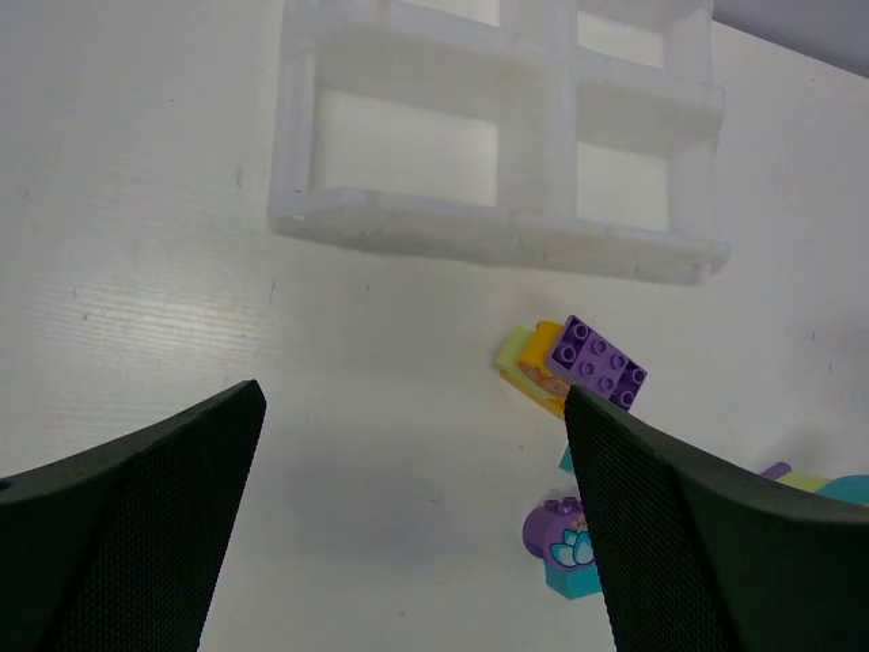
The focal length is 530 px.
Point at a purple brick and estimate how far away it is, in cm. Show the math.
Pixel: (584, 359)
Edge pixels: (557, 339), (634, 397)
Span in pixels = √((634 - 557)² + (397 - 339)²) = 96 px
Real span ≈ 5.9 cm
Depth = focal length · real span / span in pixels = 530 · 5.9 / 96 = 32.6 cm
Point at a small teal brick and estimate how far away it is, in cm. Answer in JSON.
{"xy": [580, 583], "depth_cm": 36.8}
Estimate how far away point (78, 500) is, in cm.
7.4
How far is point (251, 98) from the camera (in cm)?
36.0
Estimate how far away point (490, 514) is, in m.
0.385
